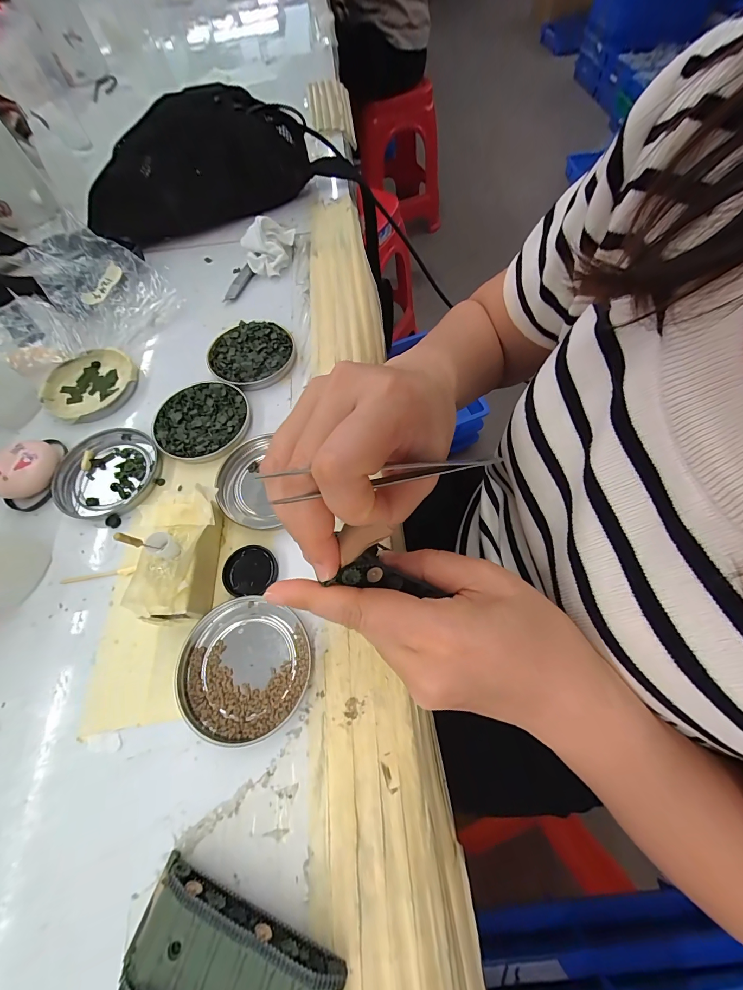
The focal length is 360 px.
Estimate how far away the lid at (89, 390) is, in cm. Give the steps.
Opposite edges: (44, 407), (135, 364)
True size ≈ 9.2 cm
Apparent size = √((135 - 44)² + (407 - 364)²) = 101 px
Distance from the camera = focal length × true size / apparent size = 360 × 9.2 / 101 = 32.8 cm
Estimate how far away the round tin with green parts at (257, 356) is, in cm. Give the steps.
Opposite edges: (207, 355), (295, 355)
True size ≈ 8.2 cm
Apparent size = 295 - 207 = 88 px
Distance from the camera = focal length × true size / apparent size = 360 × 8.2 / 88 = 33.5 cm
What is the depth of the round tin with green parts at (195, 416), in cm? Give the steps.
Opposite edges: (153, 422), (249, 421)
True size ≈ 8.1 cm
Apparent size = √((249 - 153)² + (422 - 421)²) = 96 px
Distance from the camera = focal length × true size / apparent size = 360 × 8.1 / 96 = 30.4 cm
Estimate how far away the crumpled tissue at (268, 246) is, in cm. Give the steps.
Opposite edges: (268, 216), (268, 278)
True size ≈ 6.6 cm
Apparent size = 278 - 216 = 62 px
Distance from the camera = focal length × true size / apparent size = 360 × 6.6 / 62 = 38.3 cm
